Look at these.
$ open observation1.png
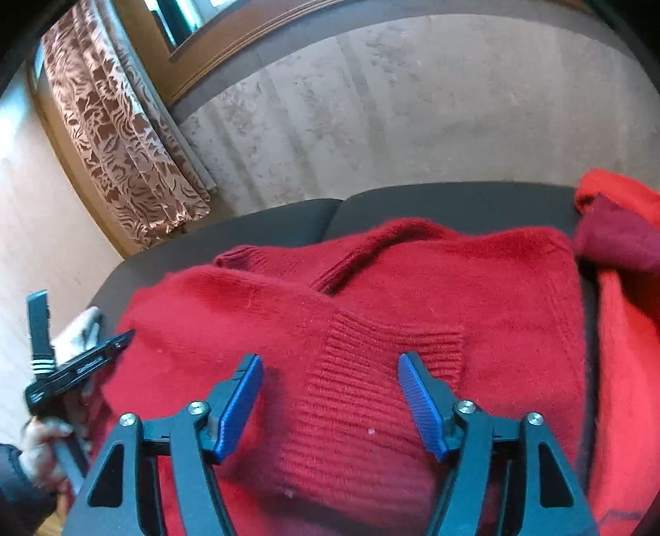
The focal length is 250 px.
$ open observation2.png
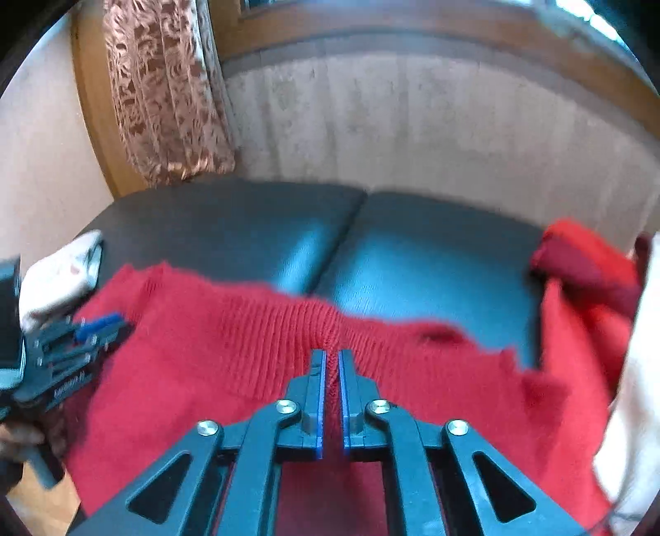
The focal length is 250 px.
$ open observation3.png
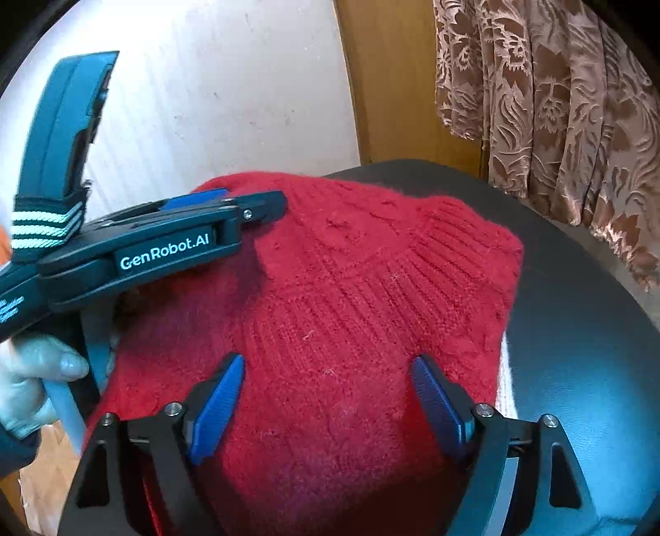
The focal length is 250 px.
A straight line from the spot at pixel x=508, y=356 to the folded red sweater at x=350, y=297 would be 15.6 cm long.
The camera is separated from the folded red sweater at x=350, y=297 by 13.0 cm.
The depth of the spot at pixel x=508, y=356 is 17.3 cm.
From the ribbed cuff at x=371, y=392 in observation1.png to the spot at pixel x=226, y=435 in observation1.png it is 6.4 cm.
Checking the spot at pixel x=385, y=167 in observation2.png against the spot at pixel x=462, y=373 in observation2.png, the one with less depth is the spot at pixel x=462, y=373 in observation2.png.
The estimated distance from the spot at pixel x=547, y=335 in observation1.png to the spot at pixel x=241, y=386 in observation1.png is 14.7 cm.
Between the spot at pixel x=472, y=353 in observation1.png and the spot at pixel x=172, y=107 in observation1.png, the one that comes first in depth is the spot at pixel x=472, y=353 in observation1.png.
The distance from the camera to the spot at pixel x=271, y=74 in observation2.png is 43.7 cm.
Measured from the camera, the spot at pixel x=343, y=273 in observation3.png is 13.8 cm away.
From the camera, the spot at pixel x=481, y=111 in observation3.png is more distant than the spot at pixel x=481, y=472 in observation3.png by 31.4 cm.
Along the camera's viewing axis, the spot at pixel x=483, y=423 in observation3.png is 6.3 cm out.
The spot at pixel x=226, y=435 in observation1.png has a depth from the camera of 6.4 cm.
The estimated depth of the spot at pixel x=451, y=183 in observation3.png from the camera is 40.4 cm.
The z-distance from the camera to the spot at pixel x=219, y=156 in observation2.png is 51.8 cm.
